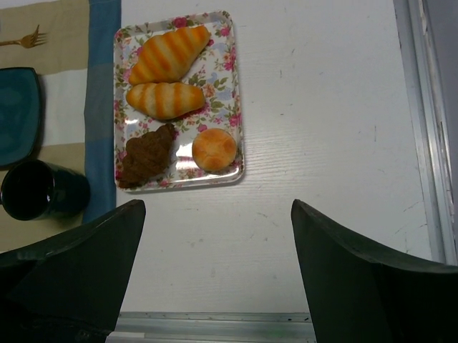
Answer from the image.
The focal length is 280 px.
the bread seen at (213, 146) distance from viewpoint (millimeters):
413
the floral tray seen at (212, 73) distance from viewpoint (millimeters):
472
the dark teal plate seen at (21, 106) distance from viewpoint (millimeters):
497
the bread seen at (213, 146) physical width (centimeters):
7
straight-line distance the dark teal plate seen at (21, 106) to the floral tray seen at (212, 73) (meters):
0.35
